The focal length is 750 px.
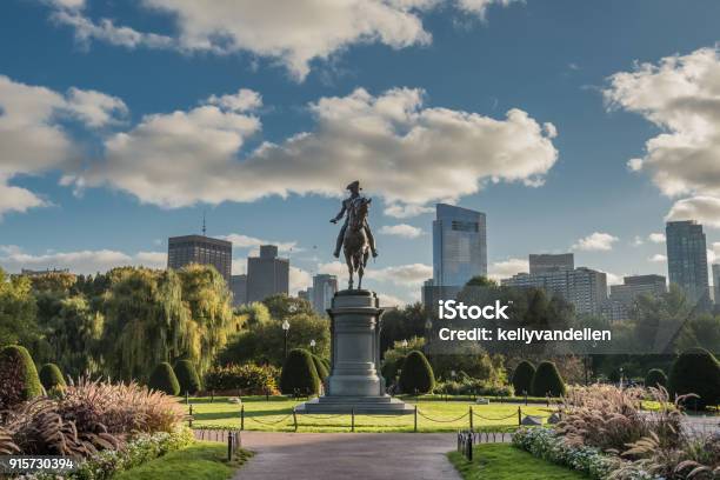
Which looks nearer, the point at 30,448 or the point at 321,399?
the point at 30,448

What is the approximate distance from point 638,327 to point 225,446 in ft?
217

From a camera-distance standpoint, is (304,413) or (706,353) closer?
(304,413)

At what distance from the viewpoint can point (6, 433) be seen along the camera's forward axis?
11.6 meters

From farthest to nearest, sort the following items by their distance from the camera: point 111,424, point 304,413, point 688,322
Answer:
point 688,322, point 304,413, point 111,424

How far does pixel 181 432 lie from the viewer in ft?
56.9

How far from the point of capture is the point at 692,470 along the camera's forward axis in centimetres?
1015

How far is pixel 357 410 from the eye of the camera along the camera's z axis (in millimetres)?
28234

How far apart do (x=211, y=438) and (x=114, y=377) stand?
2846 centimetres

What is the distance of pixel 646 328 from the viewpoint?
74.1 metres

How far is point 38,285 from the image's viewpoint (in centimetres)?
7056

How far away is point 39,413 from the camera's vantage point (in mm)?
12859

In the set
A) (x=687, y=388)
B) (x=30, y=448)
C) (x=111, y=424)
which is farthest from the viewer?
(x=687, y=388)

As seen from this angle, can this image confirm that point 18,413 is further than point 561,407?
No

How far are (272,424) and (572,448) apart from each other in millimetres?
12781

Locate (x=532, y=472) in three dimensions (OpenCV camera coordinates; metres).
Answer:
(3.09, 4.16, 13.50)

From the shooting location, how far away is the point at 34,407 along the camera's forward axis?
13.3 meters

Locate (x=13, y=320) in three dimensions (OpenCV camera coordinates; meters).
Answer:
(-20.63, 4.80, 44.88)

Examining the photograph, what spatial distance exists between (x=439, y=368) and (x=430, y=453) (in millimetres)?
36684

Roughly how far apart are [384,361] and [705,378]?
27.7 metres

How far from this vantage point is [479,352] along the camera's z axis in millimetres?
53562

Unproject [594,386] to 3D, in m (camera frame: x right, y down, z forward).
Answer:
(4.98, 3.11, 15.98)

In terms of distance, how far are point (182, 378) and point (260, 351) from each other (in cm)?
1663
